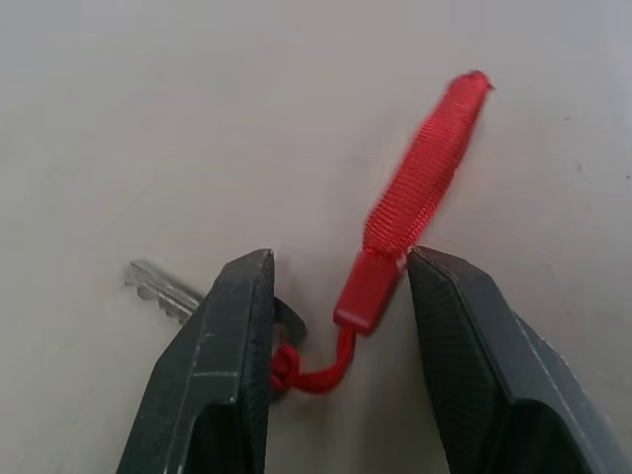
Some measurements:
Prompt: Find the strap and give the pixel. Return JSON.
Response: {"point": [424, 177]}

Prompt: camera to the small grey key distance pls
(in cm) Round it. Return JSON.
Response: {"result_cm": 11}

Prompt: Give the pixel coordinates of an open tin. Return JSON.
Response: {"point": null}

